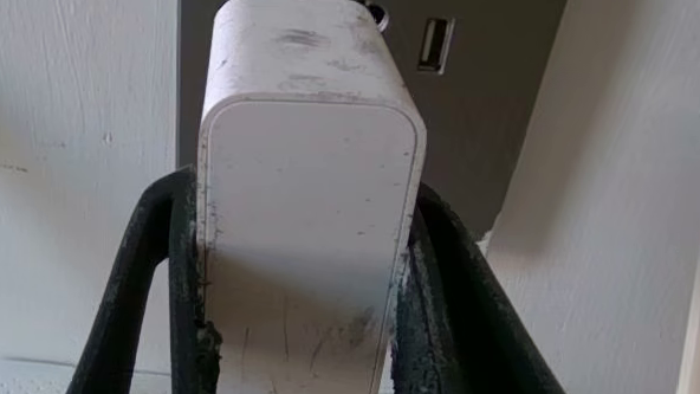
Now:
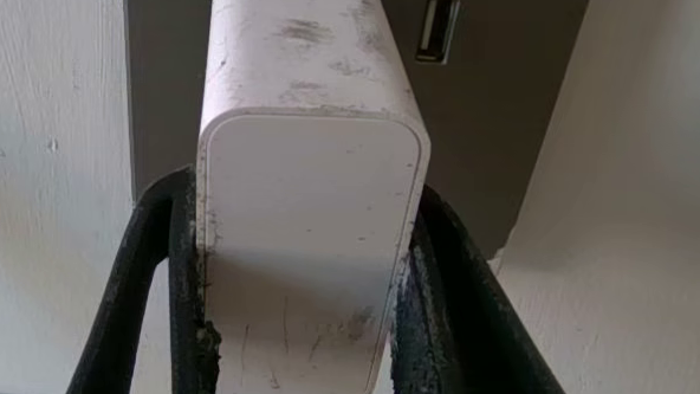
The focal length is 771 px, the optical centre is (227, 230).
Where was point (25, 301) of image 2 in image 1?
[74, 274]
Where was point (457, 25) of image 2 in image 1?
[451, 41]
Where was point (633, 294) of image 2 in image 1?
[601, 275]
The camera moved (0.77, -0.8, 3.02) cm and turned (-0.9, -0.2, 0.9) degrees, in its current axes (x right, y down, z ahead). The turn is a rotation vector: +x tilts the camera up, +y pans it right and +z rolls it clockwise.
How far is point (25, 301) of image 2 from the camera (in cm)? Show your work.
Same point in image 1: (74, 274)
Lens distortion: small
Without the rotation = (74, 274) rotated by (0.9, 0.2, -0.9) degrees = (78, 264)
Disparity in x = 78 - 25 = 53 px
Pixels from centre = 78 - 227 = -149 px
Depth = (focal length * move right - pixels from centre * move ahead) / disparity = (771 * 0.77 - (-149) * 3.02) / 53 = (593.67 - (-449.98)) / 53 = 1043.65 / 53 = 19.7 cm
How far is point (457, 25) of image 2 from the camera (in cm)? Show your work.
Same point in image 1: (451, 41)
Lens distortion: small
Without the rotation = (451, 41) rotated by (0.9, 0.2, -0.9) degrees = (452, 24)
Disparity in x = 452 - 457 = -5 px, too small to triangulate
Depth by eye: about 14.1 cm
